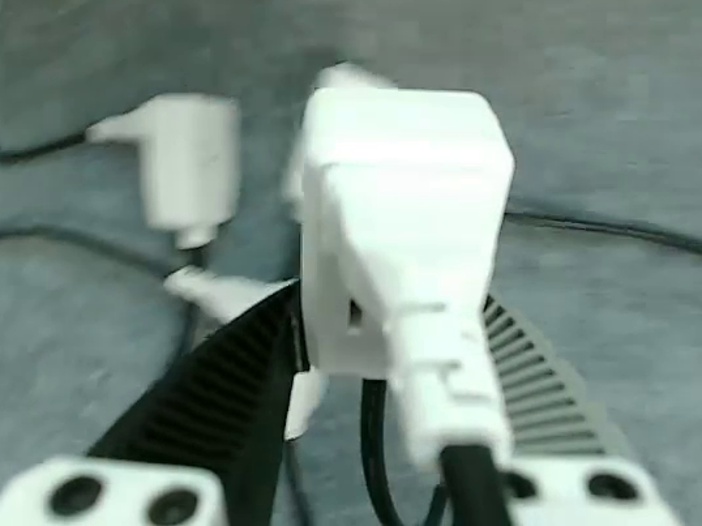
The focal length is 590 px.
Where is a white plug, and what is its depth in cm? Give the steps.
Pixel: (187, 133)
Endpoints: (147, 102), (229, 217)
Apparent span = sqrt((229 - 147)**2 + (217 - 102)**2) = 141 px
Physical span ~ 5.2 cm
Distance = focal length * physical span / apparent span = 590 * 5.2 / 141 = 21.8 cm
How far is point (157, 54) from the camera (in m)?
0.239
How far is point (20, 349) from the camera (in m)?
0.262
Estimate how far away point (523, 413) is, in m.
0.086
